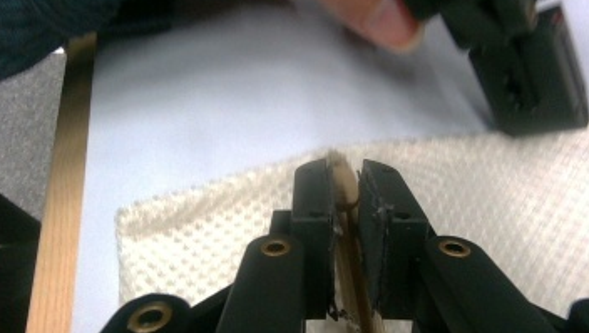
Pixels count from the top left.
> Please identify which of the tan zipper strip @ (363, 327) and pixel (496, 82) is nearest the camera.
The tan zipper strip @ (363, 327)
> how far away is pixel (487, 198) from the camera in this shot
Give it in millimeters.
123 millimeters
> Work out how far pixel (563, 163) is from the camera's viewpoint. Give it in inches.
4.9 inches
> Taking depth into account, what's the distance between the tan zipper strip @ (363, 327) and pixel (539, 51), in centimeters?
8.9 centimeters
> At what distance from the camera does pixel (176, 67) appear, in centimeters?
16.4 centimeters
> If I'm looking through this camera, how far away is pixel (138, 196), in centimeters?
13.6 centimeters
